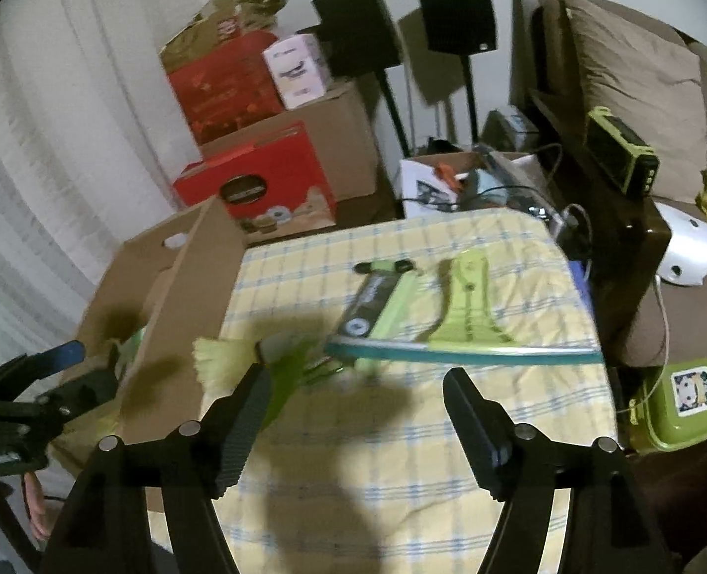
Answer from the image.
1. Please tell me the depth of the point at x=201, y=354 as seen from the camera.
24.5 cm
2. Checking: how far is the point at x=191, y=232 from my camera right now?
30.7 cm
3. How much distance lies between the point at x=552, y=447 and the point at x=566, y=228, point to point?
51.0 cm
4. Checking: how far is the point at x=551, y=297 from my camera right now?
23.8 cm
5. More than 190 cm between the camera and the point at x=476, y=136?
no
6. Camera distance of the point at x=340, y=460?
21.0 cm
